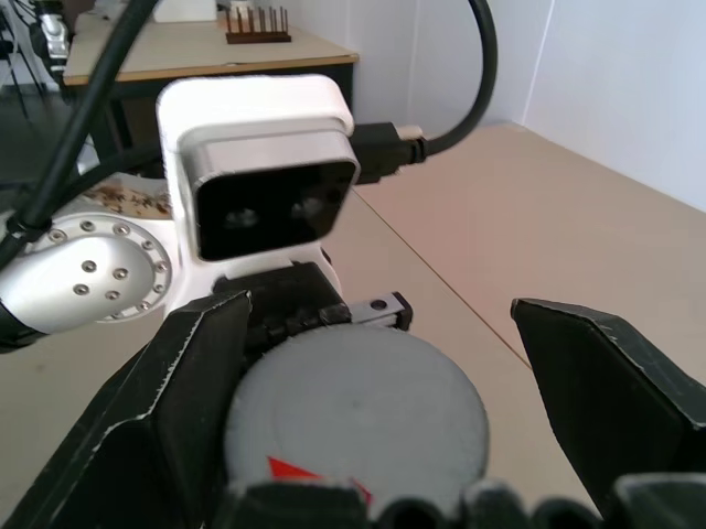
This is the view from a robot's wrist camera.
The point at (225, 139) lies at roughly 10.1 cm from the camera.
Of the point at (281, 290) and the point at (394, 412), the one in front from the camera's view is the point at (394, 412).
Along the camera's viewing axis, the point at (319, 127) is 10.9 cm out.
